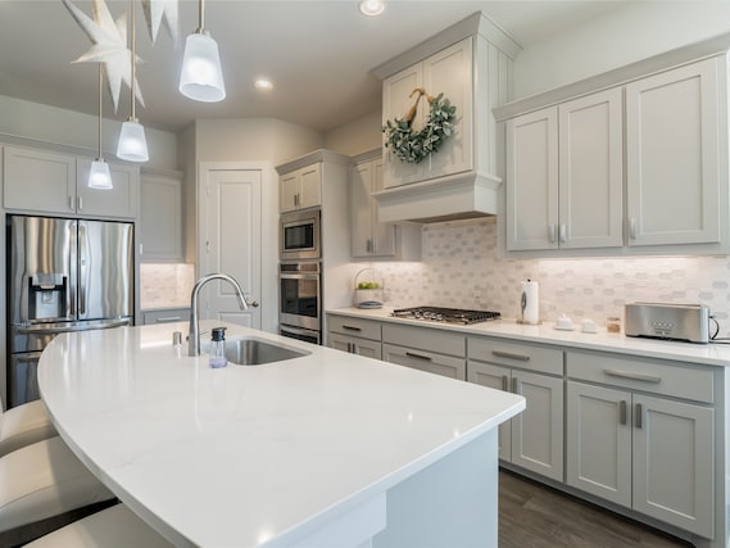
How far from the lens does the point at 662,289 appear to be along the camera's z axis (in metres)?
2.23

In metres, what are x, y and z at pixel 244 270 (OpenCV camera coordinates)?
(-1.22, -0.04, 3.92)

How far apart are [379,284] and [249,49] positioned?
2.20 m

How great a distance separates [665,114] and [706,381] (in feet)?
4.24

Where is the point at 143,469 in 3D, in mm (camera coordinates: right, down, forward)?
(-423, 371, 738)

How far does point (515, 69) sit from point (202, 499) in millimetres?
3186

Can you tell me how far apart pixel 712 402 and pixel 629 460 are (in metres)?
0.45

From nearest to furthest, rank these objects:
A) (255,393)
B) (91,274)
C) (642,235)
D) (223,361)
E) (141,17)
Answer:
(255,393) < (223,361) < (642,235) < (141,17) < (91,274)

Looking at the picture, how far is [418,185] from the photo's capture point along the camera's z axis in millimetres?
2764

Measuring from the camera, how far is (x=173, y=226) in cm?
423

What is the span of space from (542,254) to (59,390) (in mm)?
2442

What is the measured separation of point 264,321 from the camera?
12.8 feet

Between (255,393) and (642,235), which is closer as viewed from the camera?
(255,393)

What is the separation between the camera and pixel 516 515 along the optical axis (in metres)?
2.00

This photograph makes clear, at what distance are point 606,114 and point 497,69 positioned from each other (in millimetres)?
832

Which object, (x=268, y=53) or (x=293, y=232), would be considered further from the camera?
(x=293, y=232)

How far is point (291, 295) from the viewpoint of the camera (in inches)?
151

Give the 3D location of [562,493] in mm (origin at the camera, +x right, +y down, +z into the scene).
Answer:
(1088, 1211, 2178)

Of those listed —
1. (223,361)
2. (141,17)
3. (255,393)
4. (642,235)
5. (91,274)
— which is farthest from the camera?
(91,274)

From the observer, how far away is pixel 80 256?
10.9 feet

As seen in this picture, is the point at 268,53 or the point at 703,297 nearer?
the point at 703,297

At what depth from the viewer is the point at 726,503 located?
168 centimetres

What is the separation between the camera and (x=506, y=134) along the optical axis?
8.51ft
